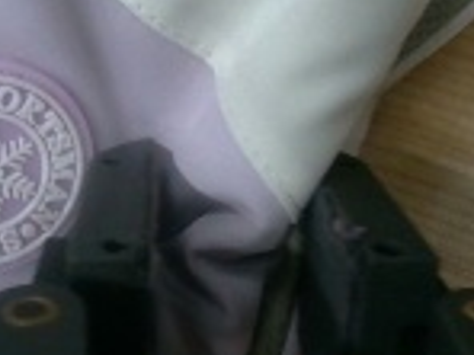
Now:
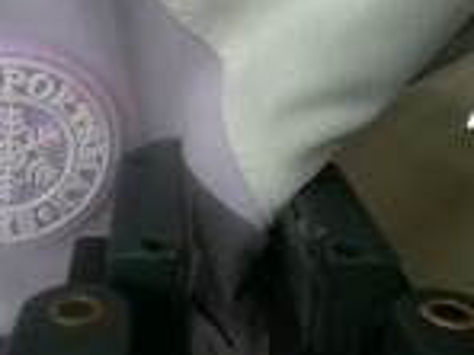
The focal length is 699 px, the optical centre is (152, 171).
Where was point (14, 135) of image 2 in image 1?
moved
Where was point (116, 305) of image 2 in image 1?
on the gripper
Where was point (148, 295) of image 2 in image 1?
on the gripper
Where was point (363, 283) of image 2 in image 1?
on the gripper
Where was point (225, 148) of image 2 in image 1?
moved
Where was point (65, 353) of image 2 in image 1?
on the gripper
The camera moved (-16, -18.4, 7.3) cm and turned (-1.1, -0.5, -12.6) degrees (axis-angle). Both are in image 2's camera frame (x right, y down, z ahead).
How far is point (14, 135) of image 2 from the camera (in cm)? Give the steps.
Same point in image 1: it moved, so can't triangulate
Depth by eye ≈ 9.2 cm
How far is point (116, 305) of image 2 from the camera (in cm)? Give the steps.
Same point in image 1: it moves with the camera, so can't triangulate
Depth by eye ≈ 7.1 cm
